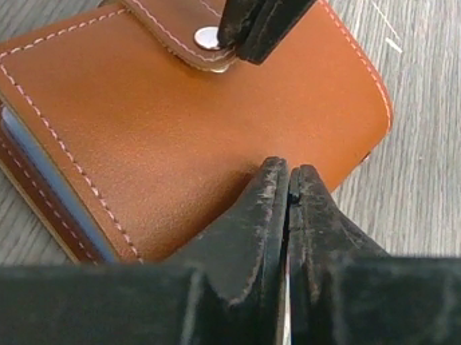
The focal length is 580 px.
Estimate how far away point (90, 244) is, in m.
0.13
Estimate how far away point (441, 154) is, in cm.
22.4
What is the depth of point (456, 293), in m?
0.03
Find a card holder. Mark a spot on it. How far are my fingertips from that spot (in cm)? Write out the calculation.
Where the fingertips would meet: pixel (286, 174), depth ~ 14.9 cm
Card holder: pixel (132, 125), depth ~ 13.1 cm
Forward = object depth - fingertip depth = 13.1 - 14.9 = -1.8 cm
Right of the fingertips ~ -3.5 cm
Down from the fingertips ~ -1.3 cm
Straight-line distance = sqrt(forward**2 + right**2 + down**2) = sqrt((-1.8)**2 + (-3.5)**2 + (-1.3)**2) = 4.1 cm
